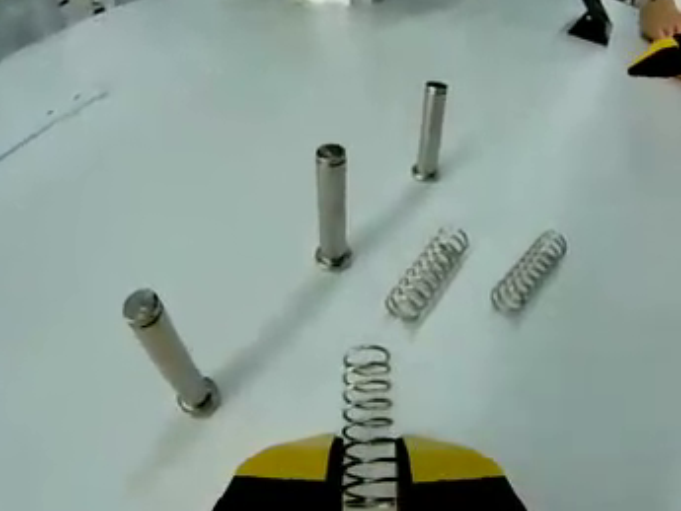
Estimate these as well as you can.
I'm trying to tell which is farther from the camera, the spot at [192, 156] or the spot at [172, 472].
the spot at [192, 156]

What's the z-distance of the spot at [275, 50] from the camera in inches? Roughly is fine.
16 inches

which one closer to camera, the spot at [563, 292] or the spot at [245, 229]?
the spot at [563, 292]

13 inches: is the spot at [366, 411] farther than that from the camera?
no

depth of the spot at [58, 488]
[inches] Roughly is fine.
5 inches

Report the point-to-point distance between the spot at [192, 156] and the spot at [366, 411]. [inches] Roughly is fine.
8 inches

